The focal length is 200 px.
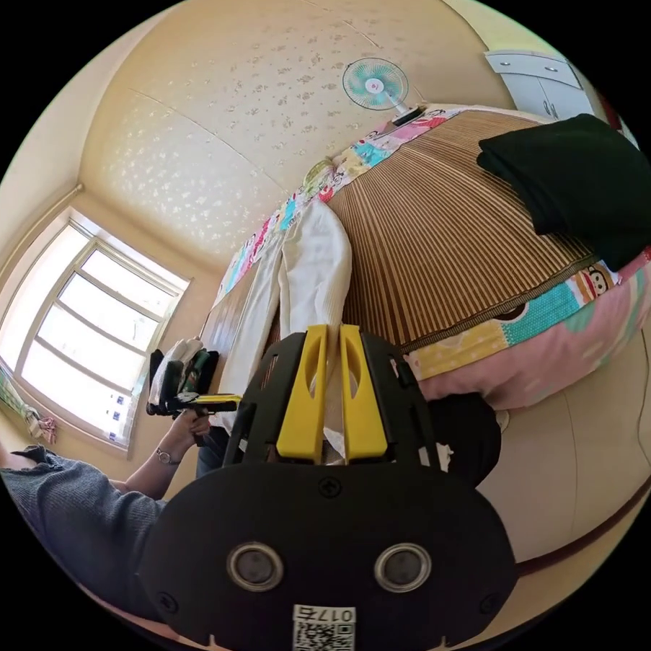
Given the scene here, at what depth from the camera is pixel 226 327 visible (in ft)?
3.61

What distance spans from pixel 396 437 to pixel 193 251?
281.9 centimetres

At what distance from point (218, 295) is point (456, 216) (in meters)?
1.99

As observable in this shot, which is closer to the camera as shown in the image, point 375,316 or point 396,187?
point 375,316

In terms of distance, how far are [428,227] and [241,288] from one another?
1148 millimetres

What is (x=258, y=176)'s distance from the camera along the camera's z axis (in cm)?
150.1

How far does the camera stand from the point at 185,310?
200.0 cm

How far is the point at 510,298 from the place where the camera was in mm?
220

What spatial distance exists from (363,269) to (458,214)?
25.8 centimetres

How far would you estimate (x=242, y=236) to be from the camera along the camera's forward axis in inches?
79.23

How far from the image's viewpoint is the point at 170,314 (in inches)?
74.36

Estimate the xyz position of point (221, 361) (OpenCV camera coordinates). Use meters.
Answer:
(-0.518, 0.176, 0.922)

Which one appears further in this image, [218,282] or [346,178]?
[218,282]

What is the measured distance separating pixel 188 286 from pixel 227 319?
1462 mm

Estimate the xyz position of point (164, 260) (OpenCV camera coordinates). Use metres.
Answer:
(-1.962, -0.799, 1.942)

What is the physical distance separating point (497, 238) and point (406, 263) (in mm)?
190

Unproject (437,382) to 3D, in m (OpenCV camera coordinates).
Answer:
(0.165, 0.083, 0.264)

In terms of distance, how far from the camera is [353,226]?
60.7 centimetres

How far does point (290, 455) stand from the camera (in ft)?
0.19

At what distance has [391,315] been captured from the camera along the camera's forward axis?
36.0 cm

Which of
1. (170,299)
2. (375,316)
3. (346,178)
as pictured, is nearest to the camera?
(375,316)

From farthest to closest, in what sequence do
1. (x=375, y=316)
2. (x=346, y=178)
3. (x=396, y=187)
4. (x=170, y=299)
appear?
(x=170, y=299) > (x=346, y=178) > (x=396, y=187) > (x=375, y=316)
